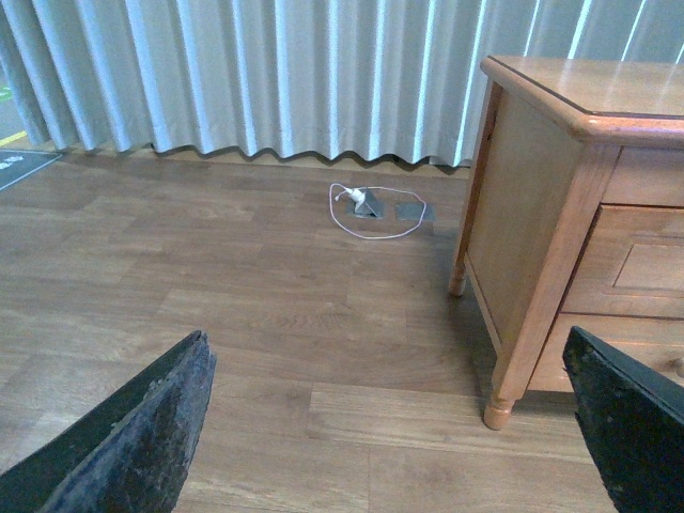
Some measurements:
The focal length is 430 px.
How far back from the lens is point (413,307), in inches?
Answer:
38.3 in.
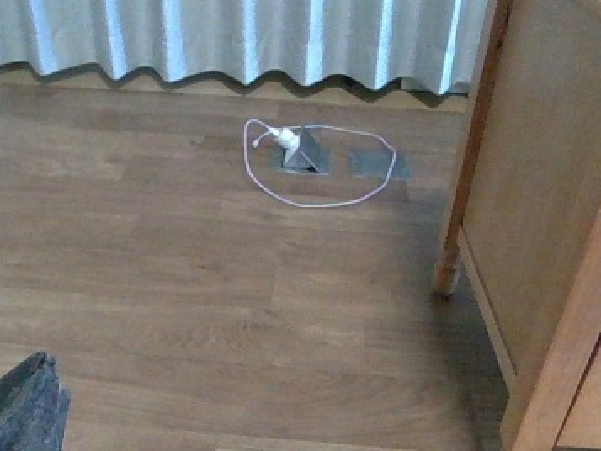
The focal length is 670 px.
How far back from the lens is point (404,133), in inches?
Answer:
60.4 in.
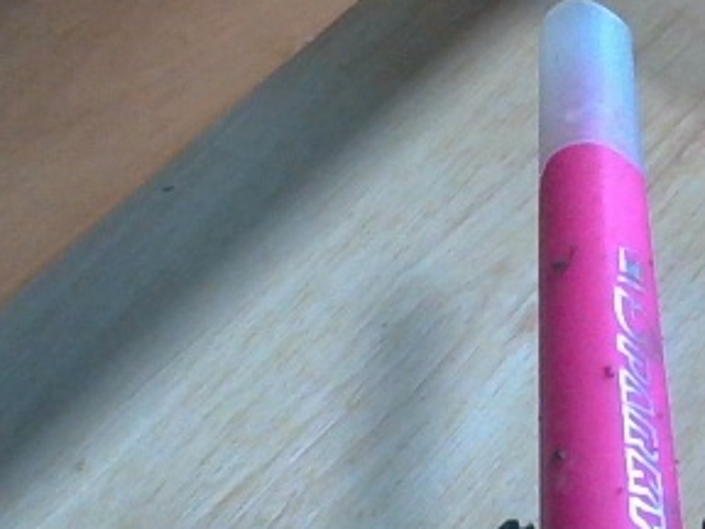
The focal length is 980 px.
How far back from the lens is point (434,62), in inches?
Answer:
13.5 in.
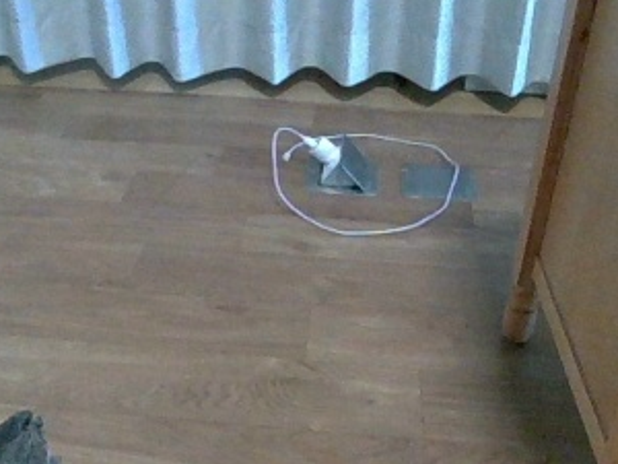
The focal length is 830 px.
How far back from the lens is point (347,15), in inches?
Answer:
63.5 in.
